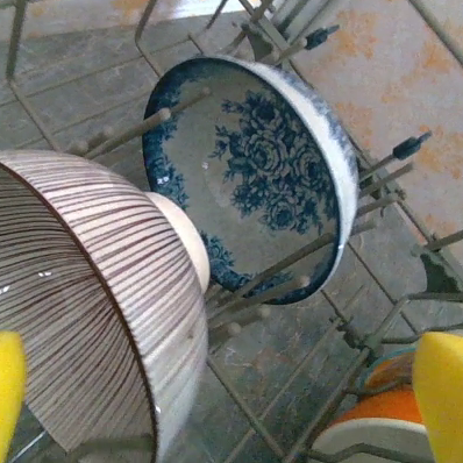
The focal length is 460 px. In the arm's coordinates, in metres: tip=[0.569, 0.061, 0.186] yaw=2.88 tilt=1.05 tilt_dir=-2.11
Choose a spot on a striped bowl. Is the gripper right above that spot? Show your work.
Striped bowl: at (77, 279)
Going straight down, the gripper lands at: (178, 371)
Error right in the picture ≈ -0.017 m
Error up in the picture ≈ 0.045 m
Picture right, in the arm's axes = (cos(yaw), sin(yaw)) = (cos(2.88), sin(2.88)) = (-0.966, 0.259)
Picture up, in the arm's axes = (-sin(yaw), cos(yaw)) = (-0.259, -0.966)
Move = error right · picture right + error up · picture up = -0.017 · (-0.966, 0.259) + 0.045 · (-0.259, -0.966) = (0.005, -0.048) m
New position = tip + move = (0.569, 0.061) + (0.005, -0.048) = (0.574, 0.013) m
Length of the move = √(0.005² + (-0.048)²) = 0.048 m
Lined up (within 0.02 m)? 0.048 ≥ 0.02, so no
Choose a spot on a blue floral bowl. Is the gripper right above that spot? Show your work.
Blue floral bowl: at (262, 176)
Going straight down, the gripper lands at: (178, 371)
Error right in the picture ≈ 0.069 m
Error up in the picture ≈ 0.111 m
Picture right, in the arm's axes = (cos(yaw), sin(yaw)) = (cos(2.88), sin(2.88)) = (-0.966, 0.259)
Picture up, in the arm's axes = (-sin(yaw), cos(yaw)) = (-0.259, -0.966)
Move = error right · picture right + error up · picture up = 0.069 · (-0.966, 0.259) + 0.111 · (-0.259, -0.966) = (-0.095, -0.089) m
New position = tip + move = (0.569, 0.061) + (-0.095, -0.089) = (0.474, -0.028) m
Length of the move = √((-0.095)² + (-0.089)²) = 0.130 m
Lined up (within 0.02 m)? 0.130 ≥ 0.02, so no
